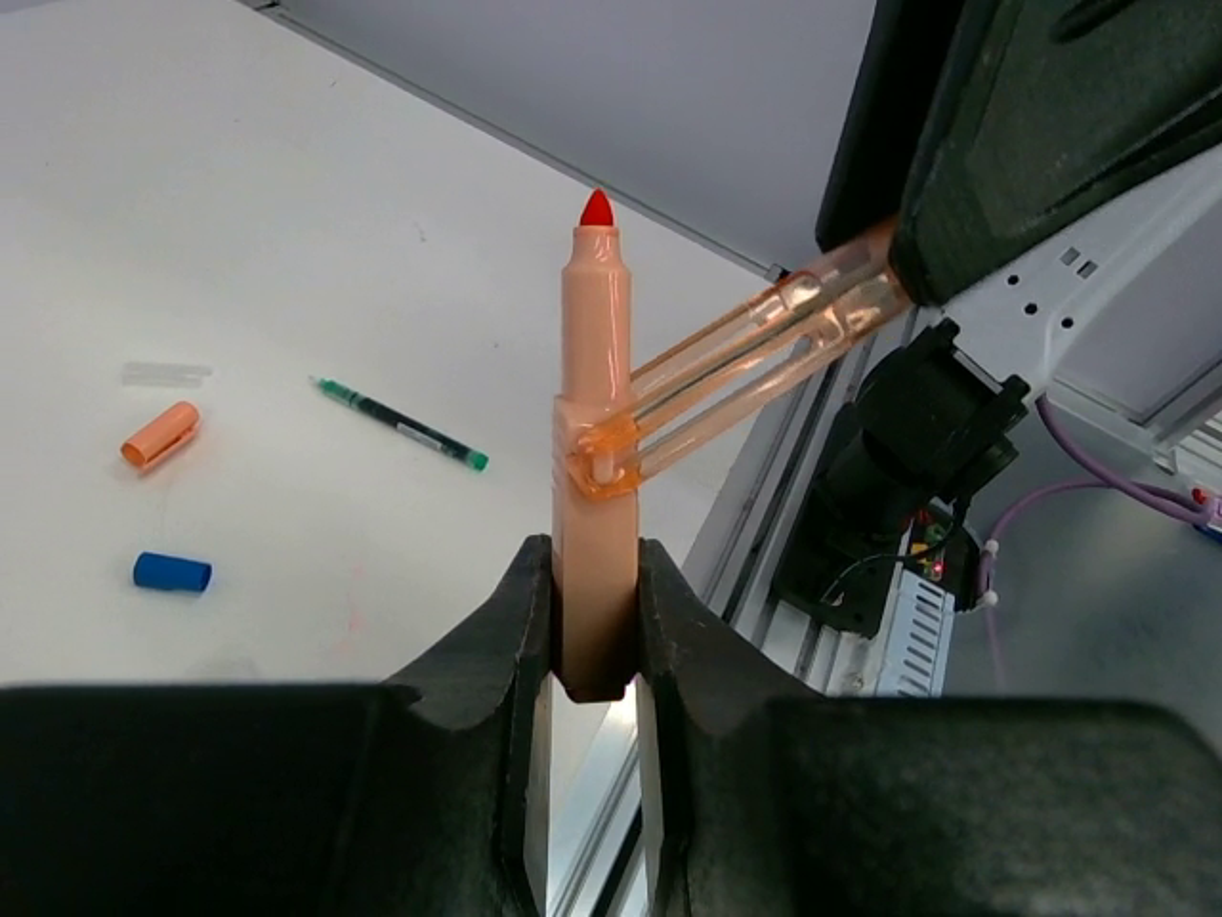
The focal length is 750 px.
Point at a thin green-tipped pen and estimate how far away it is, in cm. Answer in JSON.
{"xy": [403, 423], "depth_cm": 45.5}
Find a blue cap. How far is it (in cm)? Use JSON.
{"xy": [174, 570], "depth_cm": 35.6}
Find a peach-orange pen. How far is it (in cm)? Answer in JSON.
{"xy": [594, 409], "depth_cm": 10.7}
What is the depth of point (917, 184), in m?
0.102
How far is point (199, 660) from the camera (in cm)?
34.4
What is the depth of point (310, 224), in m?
0.553
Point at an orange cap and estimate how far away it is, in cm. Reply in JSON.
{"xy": [159, 432], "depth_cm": 39.2}
